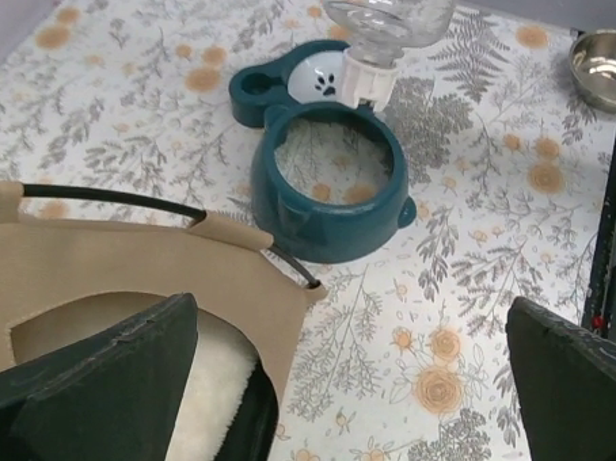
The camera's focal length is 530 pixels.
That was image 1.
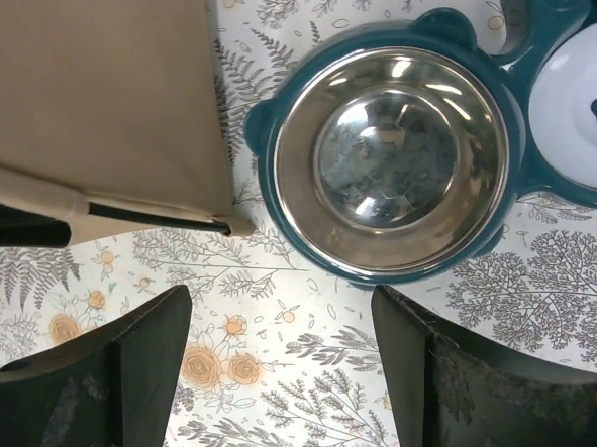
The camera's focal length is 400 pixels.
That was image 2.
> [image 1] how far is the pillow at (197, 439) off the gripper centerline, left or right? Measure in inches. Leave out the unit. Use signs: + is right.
-4.1
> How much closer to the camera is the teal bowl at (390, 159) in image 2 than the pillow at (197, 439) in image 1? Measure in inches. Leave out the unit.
5.1
